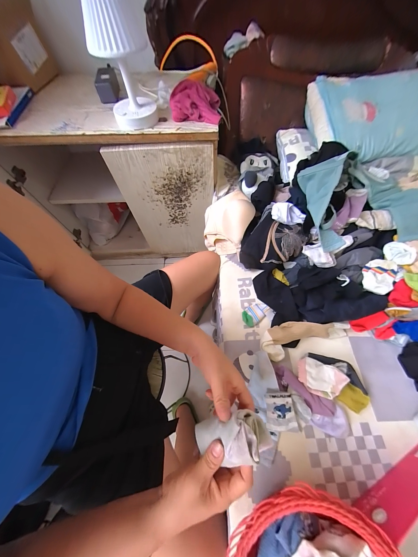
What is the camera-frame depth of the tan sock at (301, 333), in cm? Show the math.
Edges: (267, 355), (349, 324)
Actual size across the line of sight: about 23.3 cm
Size in pixels = sqrt((349 - 267)^2 + (355 - 324)^2) = 88 px
Focal length: about 190 px
Distance from the camera = focal length * actual size / size in pixels = 190 * 23.3 / 88 = 50.3 cm
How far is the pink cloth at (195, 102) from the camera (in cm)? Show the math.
Edges: (169, 102), (220, 102)
Actual size across the line of sight: about 15.5 cm
Size in pixels = 220 - 169 = 51 px
Distance from the camera = focal length * actual size / size in pixels = 190 * 15.5 / 51 = 57.7 cm
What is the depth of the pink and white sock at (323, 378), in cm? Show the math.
Edges: (298, 363), (349, 382)
Actual size across the line of sight: about 12.9 cm
Size in pixels = sqrt((349 - 298)^2 + (382 - 363)^2) = 54 px
Distance from the camera = focal length * actual size / size in pixels = 190 * 12.9 / 54 = 45.4 cm
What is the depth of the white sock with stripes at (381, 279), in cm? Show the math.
Edges: (362, 273), (400, 273)
Actual size across the line of sight: about 10.1 cm
Size in pixels = 400 - 362 = 38 px
Distance from the camera = focal length * actual size / size in pixels = 190 * 10.1 / 38 = 50.5 cm
